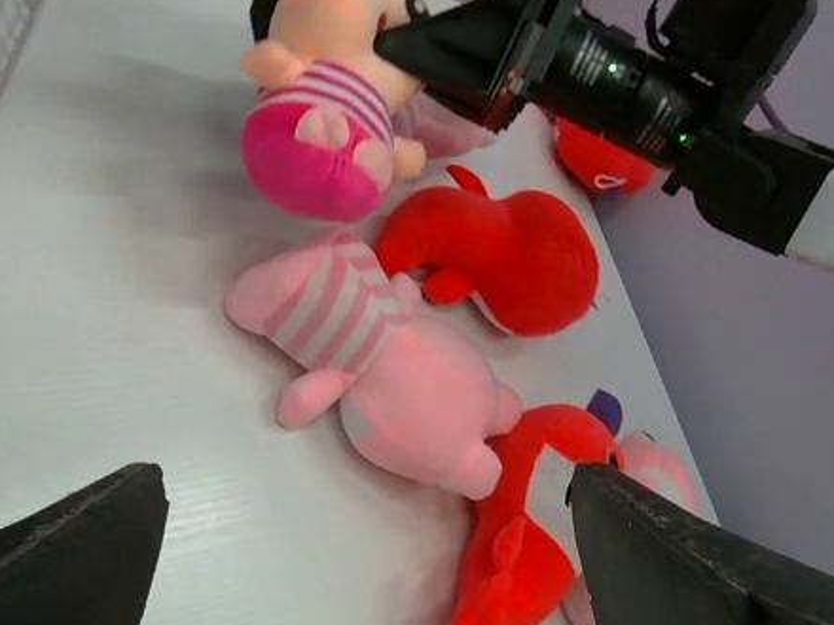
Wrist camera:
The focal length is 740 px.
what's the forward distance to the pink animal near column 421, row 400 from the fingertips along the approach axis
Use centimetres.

19.3 centimetres

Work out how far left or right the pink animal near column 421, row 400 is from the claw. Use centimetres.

Right: 2.2 centimetres

